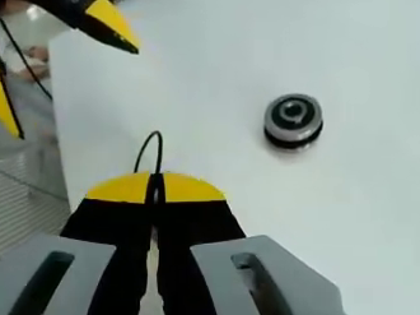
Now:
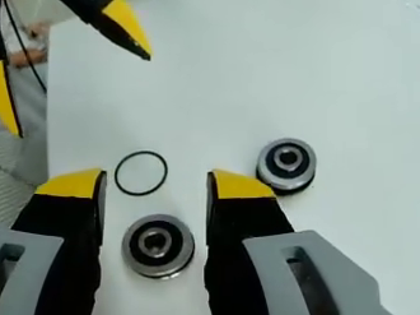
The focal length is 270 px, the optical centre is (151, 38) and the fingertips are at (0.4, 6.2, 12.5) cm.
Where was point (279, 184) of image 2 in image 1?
[288, 136]
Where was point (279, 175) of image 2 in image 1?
[287, 127]
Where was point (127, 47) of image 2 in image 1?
[115, 44]
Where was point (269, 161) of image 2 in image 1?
[275, 117]
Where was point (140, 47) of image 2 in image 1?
[127, 42]
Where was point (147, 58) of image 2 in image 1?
[135, 51]
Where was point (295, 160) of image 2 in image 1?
[301, 111]
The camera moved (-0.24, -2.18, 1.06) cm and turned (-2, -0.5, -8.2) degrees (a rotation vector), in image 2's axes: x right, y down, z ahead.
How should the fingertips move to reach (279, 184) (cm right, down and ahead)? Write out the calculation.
Match in image 1: (288, 136)
Lens distortion: too large to triangulate
Depth by eye ≈ 13.7 cm
Right of the camera ≈ 7.9 cm
Down from the camera ≈ 9.1 cm
From the fingertips = (right, down, depth) - fingertips = (7.9, 9.1, 13.7) - (0.4, 6.2, 12.5) = (7.5, 2.9, 1.2) cm
Is that point where the fingertips would close? no
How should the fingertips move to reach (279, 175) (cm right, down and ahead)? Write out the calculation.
Match in image 1: (287, 127)
Lens distortion: too large to triangulate
Depth by eye ≈ 14.2 cm
Right of the camera ≈ 8.1 cm
Down from the camera ≈ 8.7 cm
From the fingertips = (right, down, depth) - fingertips = (8.1, 8.7, 14.2) - (0.4, 6.2, 12.5) = (7.7, 2.5, 1.7) cm
Is that point where the fingertips would close? no
